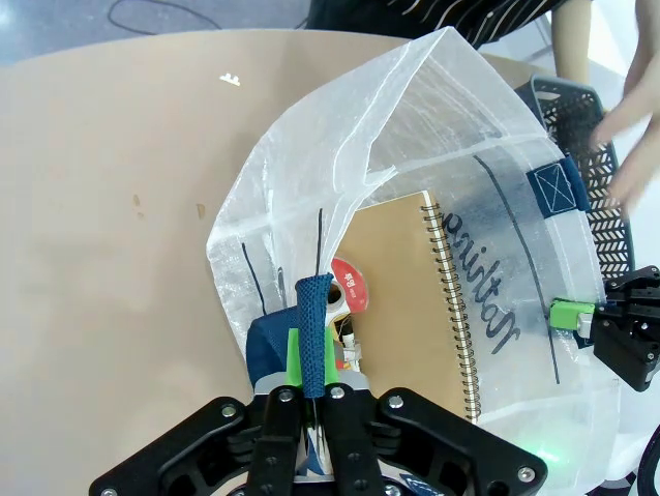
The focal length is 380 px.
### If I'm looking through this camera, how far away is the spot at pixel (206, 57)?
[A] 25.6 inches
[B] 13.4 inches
[B] 13.4 inches

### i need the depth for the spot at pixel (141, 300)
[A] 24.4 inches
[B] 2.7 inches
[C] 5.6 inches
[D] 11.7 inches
[D] 11.7 inches

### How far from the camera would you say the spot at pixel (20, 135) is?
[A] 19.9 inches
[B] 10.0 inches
[B] 10.0 inches

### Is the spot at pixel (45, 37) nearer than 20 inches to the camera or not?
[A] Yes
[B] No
[B] No

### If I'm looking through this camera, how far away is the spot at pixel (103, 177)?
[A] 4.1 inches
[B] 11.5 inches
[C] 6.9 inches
[B] 11.5 inches

